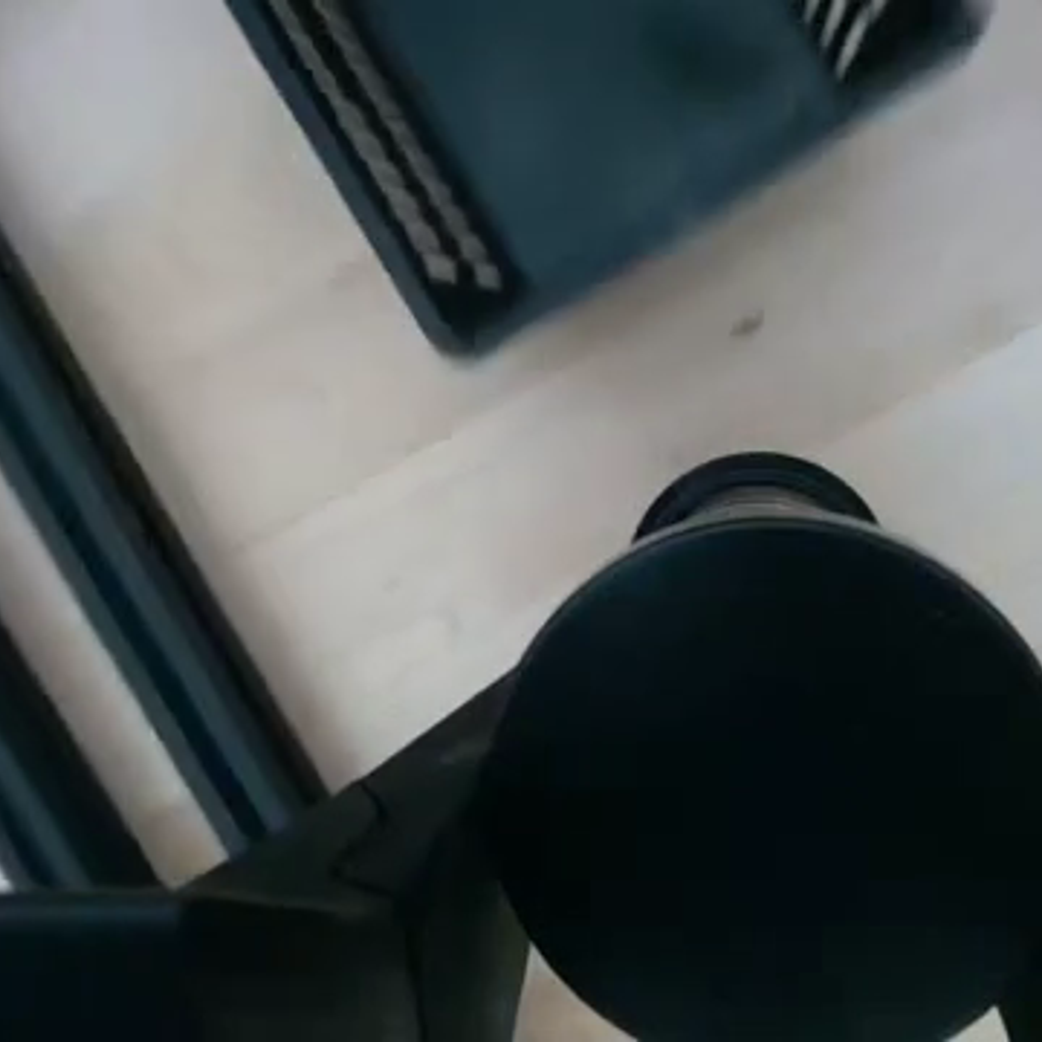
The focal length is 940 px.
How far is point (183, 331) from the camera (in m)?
0.229
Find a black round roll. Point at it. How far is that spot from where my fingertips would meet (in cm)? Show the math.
Where the fingertips would meet: at (730, 695), depth ~ 11.0 cm
Black round roll: at (780, 765), depth ~ 7.1 cm
Forward = object depth - fingertip depth = 7.1 - 11.0 = -3.9 cm
Right of the fingertips ~ 0.0 cm
Down from the fingertips ~ -0.1 cm
Straight-line distance = sqrt(forward**2 + right**2 + down**2) = sqrt((-3.9)**2 + 0.0**2 + (-0.1)**2) = 3.9 cm
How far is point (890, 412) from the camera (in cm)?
21.5
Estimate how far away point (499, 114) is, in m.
0.216
